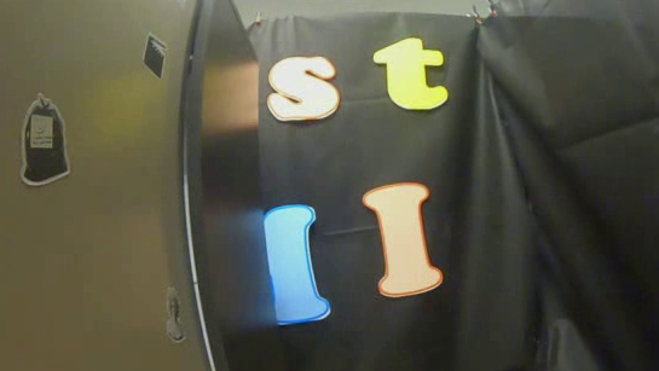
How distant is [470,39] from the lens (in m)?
1.05

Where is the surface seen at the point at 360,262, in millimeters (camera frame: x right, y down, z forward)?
(72, 202, 874)

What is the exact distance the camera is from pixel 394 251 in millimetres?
881

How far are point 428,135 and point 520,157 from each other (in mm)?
240

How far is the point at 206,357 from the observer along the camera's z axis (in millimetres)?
317

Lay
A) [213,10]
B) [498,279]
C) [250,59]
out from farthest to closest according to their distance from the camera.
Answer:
1. [498,279]
2. [250,59]
3. [213,10]

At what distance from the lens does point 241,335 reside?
39.5cm

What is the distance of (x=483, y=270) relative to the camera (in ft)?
2.78

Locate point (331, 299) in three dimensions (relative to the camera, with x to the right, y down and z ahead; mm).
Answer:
(2, 292, 849)

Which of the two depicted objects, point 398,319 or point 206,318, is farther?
point 398,319

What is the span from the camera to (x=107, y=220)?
0.22 m

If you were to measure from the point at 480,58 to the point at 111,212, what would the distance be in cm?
106.2

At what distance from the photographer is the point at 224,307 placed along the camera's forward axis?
363 millimetres

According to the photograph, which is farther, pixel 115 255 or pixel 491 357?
pixel 491 357

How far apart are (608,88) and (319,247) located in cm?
70.5

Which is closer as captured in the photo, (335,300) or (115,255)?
(115,255)

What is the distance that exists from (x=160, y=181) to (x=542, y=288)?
32.30 inches

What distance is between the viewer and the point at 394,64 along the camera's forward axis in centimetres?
103.1

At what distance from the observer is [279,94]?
38.26 inches

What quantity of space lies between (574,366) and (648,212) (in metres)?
0.45

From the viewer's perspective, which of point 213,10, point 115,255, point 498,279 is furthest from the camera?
point 498,279

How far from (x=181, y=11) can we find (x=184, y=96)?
0.11 m

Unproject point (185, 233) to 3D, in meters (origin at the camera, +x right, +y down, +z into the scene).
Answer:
(-0.135, 0.044, 0.342)
